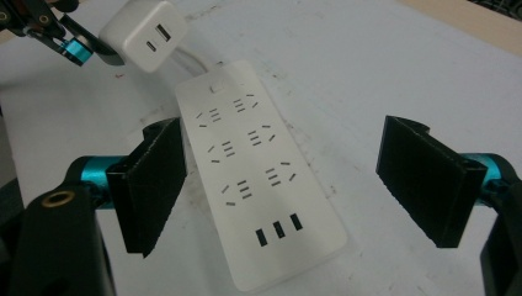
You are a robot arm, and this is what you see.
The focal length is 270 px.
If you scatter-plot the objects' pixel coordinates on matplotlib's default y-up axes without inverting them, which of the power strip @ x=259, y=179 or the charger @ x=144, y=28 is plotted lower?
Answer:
The charger
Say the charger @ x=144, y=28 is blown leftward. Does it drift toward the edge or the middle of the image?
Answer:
The edge
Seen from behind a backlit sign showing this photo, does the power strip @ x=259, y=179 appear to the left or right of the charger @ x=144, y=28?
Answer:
Left
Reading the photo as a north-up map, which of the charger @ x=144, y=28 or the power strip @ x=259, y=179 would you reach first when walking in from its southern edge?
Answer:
The power strip
